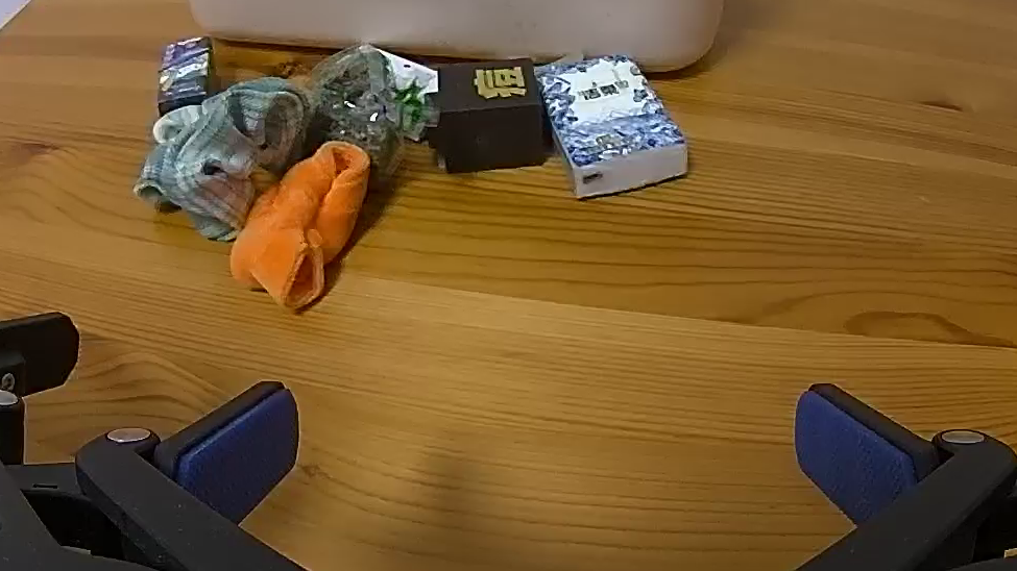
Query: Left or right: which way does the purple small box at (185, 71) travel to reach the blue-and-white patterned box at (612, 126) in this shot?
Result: Right.
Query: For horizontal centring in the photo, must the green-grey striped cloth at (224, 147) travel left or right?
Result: Right.
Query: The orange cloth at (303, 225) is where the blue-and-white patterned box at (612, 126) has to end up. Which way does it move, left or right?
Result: Left.
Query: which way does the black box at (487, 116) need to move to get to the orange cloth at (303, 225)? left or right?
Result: Left.
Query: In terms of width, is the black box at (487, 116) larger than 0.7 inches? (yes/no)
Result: Yes.
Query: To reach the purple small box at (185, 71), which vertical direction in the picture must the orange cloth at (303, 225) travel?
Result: Up.
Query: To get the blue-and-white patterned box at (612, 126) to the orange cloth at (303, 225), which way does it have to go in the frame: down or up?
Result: Down.
